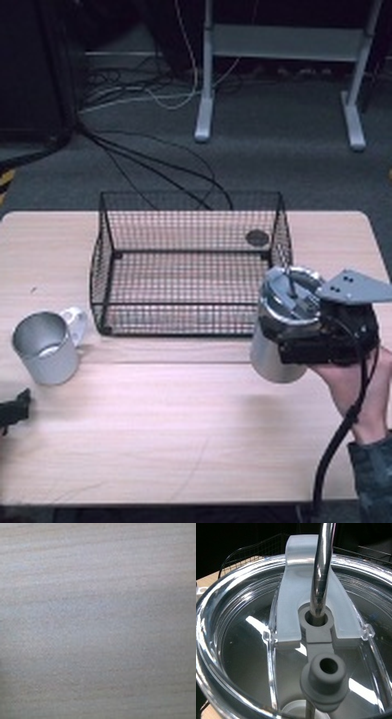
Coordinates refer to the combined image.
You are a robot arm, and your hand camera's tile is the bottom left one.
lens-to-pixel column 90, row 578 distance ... 11.3 cm.
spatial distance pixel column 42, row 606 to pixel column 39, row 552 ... 2.1 cm.
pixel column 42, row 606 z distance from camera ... 10.9 cm.
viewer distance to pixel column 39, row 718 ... 9.5 cm.
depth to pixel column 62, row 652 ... 10.3 cm.
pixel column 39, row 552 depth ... 11.8 cm.
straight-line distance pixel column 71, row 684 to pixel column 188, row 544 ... 6.2 cm.
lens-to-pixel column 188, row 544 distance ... 11.8 cm.
